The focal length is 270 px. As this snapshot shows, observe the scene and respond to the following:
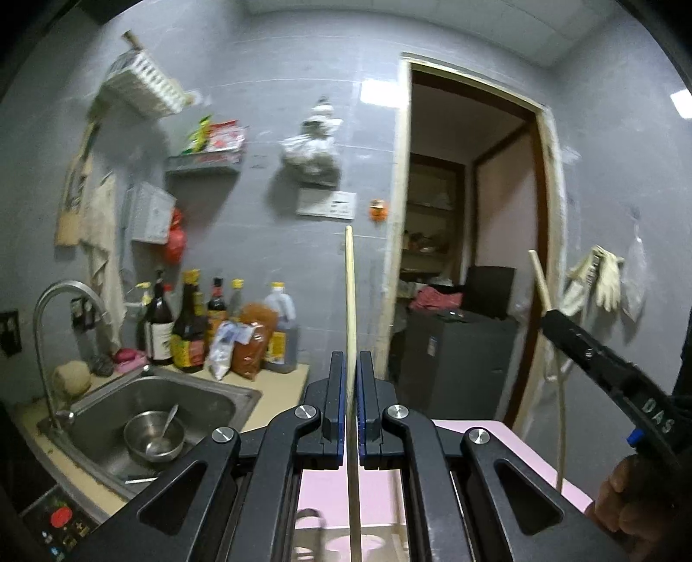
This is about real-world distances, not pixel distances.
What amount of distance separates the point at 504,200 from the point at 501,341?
928mm

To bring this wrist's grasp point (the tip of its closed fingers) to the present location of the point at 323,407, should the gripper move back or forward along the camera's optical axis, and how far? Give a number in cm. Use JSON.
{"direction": "back", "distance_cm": 4.8}

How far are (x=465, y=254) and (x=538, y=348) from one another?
1229 millimetres

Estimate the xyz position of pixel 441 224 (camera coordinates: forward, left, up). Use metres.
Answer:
(2.133, -0.808, 0.575)

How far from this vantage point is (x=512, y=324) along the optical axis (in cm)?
123.7

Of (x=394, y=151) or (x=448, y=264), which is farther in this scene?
(x=448, y=264)

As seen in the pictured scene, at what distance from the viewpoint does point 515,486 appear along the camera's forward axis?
46mm

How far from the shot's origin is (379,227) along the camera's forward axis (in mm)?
801

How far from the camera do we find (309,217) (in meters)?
0.784

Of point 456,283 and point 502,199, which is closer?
point 502,199

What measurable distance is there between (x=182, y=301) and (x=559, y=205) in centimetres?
139.8

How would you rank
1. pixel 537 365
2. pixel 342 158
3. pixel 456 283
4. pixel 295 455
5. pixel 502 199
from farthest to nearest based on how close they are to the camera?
pixel 456 283
pixel 502 199
pixel 537 365
pixel 342 158
pixel 295 455

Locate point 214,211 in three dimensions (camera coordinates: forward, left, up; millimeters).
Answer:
(771, 439, 266)

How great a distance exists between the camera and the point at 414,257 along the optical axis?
211.9 cm

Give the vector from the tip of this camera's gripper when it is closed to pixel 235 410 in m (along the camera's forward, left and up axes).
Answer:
(0.379, 0.249, -0.228)

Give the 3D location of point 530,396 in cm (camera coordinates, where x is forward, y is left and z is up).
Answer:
(88.4, -79.4, -45.4)

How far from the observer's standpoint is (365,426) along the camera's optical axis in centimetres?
7.5

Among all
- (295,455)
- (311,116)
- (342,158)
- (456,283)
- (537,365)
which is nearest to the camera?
(295,455)

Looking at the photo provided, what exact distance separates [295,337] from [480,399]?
111.0 cm

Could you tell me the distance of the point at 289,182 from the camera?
772 mm

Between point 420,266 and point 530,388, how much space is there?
1.392m

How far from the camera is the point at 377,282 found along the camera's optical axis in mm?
815

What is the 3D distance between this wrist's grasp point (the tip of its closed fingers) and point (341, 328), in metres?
0.692

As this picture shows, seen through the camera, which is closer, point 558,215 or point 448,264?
point 558,215

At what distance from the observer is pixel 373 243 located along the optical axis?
80.3 centimetres

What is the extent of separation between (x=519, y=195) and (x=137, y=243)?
72.76 inches

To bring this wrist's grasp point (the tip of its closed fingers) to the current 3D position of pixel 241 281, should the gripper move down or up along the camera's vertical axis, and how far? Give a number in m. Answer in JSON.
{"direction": "up", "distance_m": 0.065}
